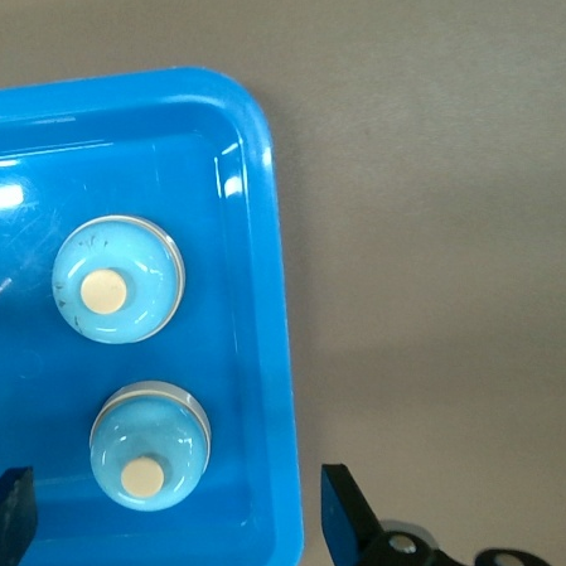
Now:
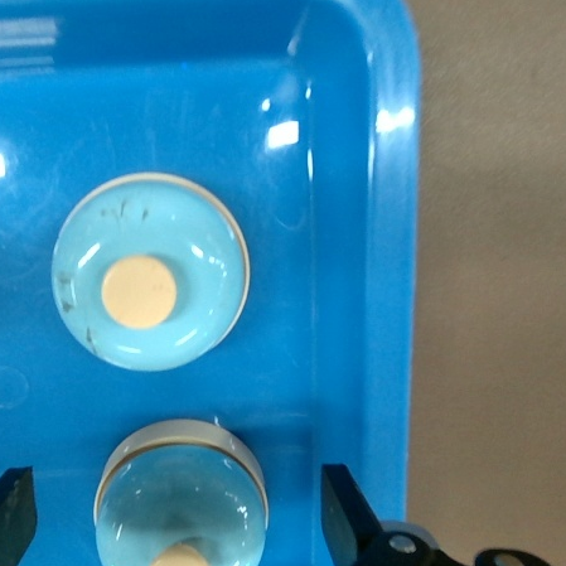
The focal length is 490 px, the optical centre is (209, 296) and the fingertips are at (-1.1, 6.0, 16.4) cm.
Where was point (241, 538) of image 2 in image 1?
[184, 454]
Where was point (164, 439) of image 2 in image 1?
[134, 392]
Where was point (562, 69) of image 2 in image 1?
[386, 128]
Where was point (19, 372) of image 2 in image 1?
[35, 352]
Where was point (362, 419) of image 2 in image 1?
[259, 371]
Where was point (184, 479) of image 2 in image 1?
[145, 417]
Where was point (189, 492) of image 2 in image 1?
[149, 424]
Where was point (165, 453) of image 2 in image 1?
[134, 401]
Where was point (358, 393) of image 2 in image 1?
[256, 353]
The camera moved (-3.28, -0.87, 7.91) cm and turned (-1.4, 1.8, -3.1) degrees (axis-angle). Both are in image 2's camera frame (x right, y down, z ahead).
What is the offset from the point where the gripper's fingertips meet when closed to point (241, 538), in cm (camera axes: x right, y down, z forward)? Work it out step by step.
In image 1: (184, 454)
Lens distortion: small
Without the rotation = (184, 454) rotated by (1.4, -1.8, 3.1) degrees = (161, 439)
Disparity in y = 439 - 538 = -99 px
Pixels from centre = 439 - 296 = 143 px
Depth = (focal length * move down - pixels from centre * move ahead) / disparity = (490 * (-0.87) - 143 * 7.91) / (-99) = (-426.3 - 1131.13) / (-99) = -1557.43 / (-99) = 15.7 cm
Right of the camera = (x - centre x) * depth / focal length = (241 - 209) * 15.7 / 490 = 1.0 cm
Down from the camera = (y - centre y) * depth / focal length = (538 - 296) * 15.7 / 490 = 7.8 cm
Offset = (right, down, depth) - fingertips = (1.0, 7.8, 15.7) - (-1.1, 6.0, 16.4) = (2.1, 1.8, -0.7) cm
Between the fingers? no
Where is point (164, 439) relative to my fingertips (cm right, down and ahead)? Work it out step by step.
In image 1: (134, 392)
Lens distortion: small
Without the rotation = (134, 392) rotated by (1.4, -1.8, 3.1) degrees = (114, 376)
Disparity in y = 376 - 439 = -63 px
Pixels from centre = 376 - 296 = 80 px
Depth = (focal length * move down - pixels from centre * move ahead) / disparity = (490 * (-0.87) - 80 * 7.91) / (-63) = (-426.3 - 632.8) / (-63) = -1059.1 / (-63) = 16.8 cm
Right of the camera = (x - centre x) * depth / focal length = (164 - 209) * 16.8 / 490 = -1.5 cm
Down from the camera = (y - centre y) * depth / focal length = (439 - 296) * 16.8 / 490 = 4.9 cm
Offset = (right, down, depth) - fingertips = (-1.5, 4.9, 16.8) - (-1.1, 6.0, 16.4) = (-0.4, -1.1, 0.4) cm
Between the fingers? maybe
